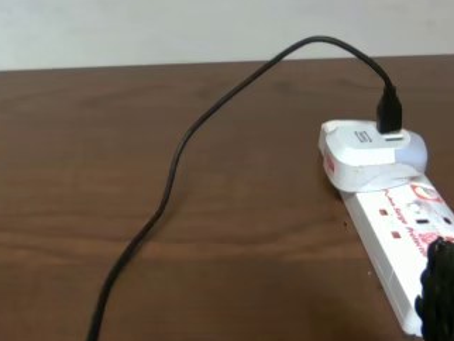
Q: In the approach direction, what's the distance between the fingertips and the white adapter at 374,162, in centimetres?
A: 21.2 cm or so.
Q: In order to align with the white adapter at 374,162, should the arm translate left or right?
A: right
